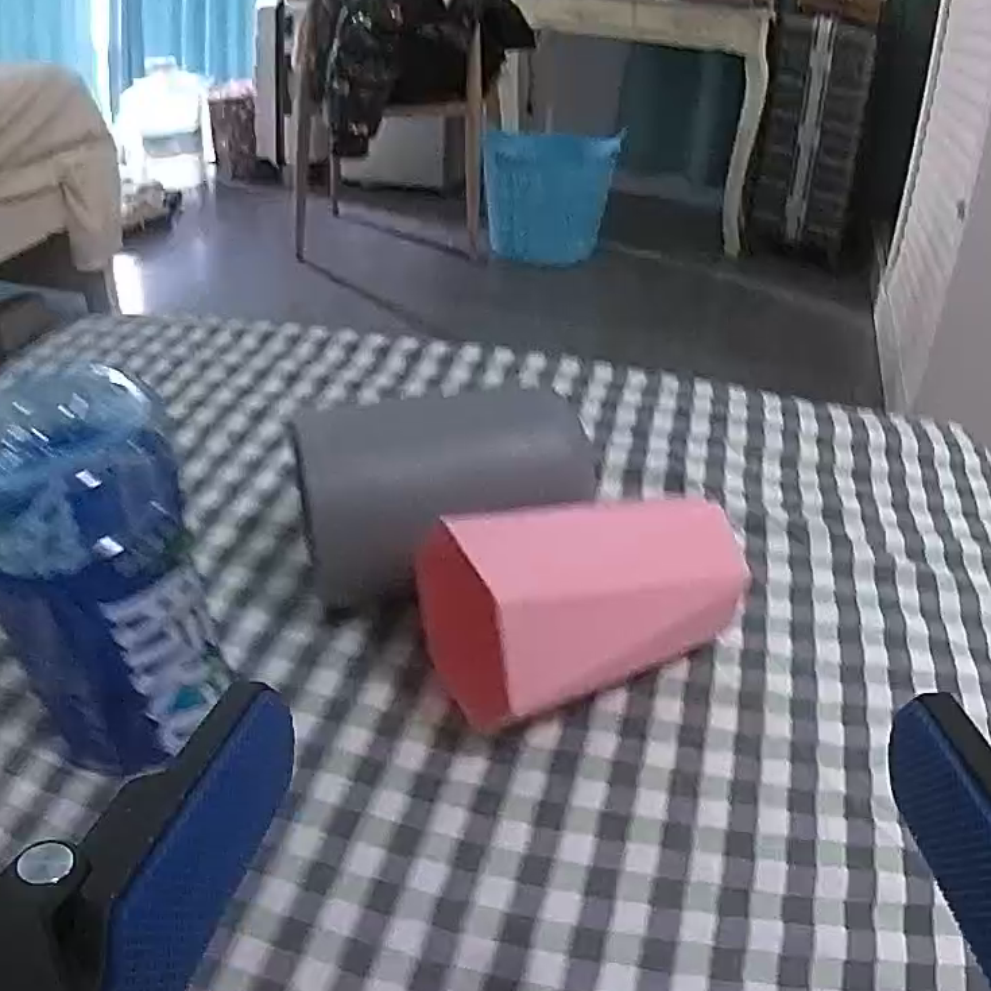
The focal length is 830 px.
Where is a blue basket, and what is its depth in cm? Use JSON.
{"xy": [549, 196], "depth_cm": 196.9}
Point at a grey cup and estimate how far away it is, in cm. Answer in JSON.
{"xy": [441, 486], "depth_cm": 27.4}
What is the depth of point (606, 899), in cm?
20.9
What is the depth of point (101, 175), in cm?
142.8
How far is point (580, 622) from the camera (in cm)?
23.7
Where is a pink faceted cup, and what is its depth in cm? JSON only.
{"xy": [583, 607], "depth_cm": 23.7}
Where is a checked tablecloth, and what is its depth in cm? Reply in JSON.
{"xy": [596, 910], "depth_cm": 20.6}
